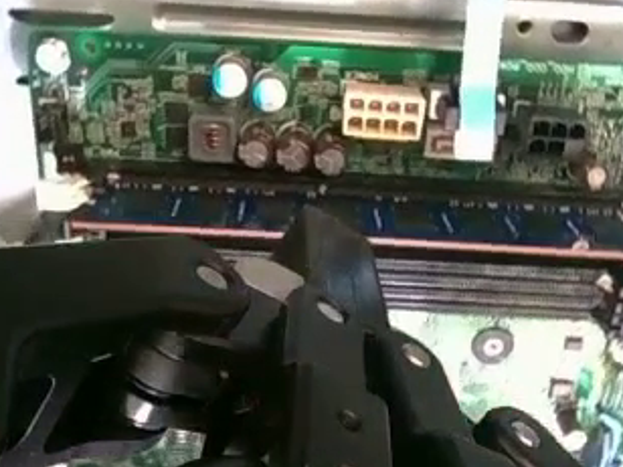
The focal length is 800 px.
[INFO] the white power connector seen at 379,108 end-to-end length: 2 centimeters
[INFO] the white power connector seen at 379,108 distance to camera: 18 centimeters
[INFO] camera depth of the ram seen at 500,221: 18 centimeters
